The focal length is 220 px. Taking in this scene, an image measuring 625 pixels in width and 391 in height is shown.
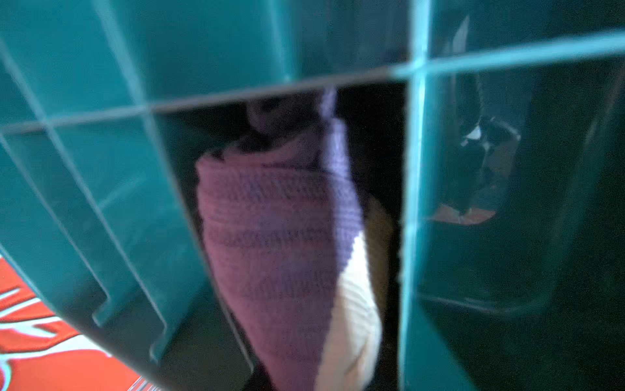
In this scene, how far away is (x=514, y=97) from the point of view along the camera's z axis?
0.061 meters

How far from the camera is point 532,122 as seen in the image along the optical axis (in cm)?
6.3

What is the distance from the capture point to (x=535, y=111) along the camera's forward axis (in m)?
0.061

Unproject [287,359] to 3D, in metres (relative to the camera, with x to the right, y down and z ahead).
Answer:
(-0.008, 0.042, 0.057)

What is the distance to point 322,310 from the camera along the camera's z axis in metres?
0.058

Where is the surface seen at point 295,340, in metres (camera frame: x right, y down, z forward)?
(-0.006, 0.037, 0.057)

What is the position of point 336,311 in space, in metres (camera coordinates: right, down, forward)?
(0.005, 0.031, 0.059)

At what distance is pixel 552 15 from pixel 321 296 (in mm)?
79

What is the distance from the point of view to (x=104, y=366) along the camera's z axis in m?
0.378

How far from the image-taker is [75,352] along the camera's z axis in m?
0.339

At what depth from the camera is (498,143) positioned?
0.226 feet

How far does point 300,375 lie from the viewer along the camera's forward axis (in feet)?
0.193

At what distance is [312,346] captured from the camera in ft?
0.190
